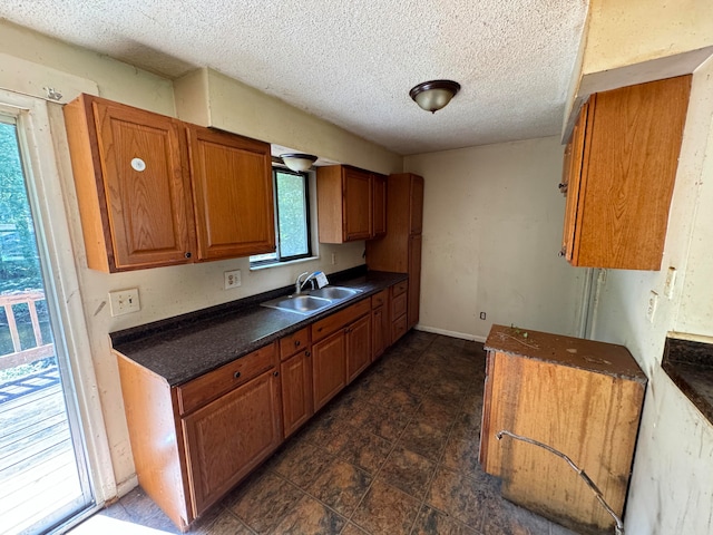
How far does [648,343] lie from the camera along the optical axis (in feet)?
3.96

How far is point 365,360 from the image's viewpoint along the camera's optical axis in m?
2.70

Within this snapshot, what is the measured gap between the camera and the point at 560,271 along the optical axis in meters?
2.96

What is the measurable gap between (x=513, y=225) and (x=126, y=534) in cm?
376

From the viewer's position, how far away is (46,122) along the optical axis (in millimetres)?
1256

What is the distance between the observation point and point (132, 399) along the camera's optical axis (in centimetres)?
149

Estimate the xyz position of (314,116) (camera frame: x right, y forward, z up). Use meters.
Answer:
(-0.32, 2.23, 1.17)

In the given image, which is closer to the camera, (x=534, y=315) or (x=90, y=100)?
(x=90, y=100)

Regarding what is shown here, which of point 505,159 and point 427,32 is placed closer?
point 427,32

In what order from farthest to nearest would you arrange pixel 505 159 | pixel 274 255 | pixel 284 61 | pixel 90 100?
pixel 505 159, pixel 274 255, pixel 284 61, pixel 90 100

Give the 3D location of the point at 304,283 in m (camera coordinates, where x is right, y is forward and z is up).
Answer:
(-0.47, 2.62, -0.15)

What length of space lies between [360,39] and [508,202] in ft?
8.16

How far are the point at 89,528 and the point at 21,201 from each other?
5.26ft

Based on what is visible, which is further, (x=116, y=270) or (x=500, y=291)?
(x=500, y=291)

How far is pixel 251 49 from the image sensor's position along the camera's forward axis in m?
1.36

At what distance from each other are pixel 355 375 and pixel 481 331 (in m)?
1.79

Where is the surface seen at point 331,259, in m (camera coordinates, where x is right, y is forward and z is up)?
(-0.27, 3.11, 0.09)

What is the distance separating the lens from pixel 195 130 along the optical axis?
1.48 meters

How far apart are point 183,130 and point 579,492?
262 cm

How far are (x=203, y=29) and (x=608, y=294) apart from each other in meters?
2.82

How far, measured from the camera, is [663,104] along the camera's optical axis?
110 centimetres

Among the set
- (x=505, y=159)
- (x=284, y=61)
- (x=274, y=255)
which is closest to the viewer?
(x=284, y=61)

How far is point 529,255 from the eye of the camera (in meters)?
3.10
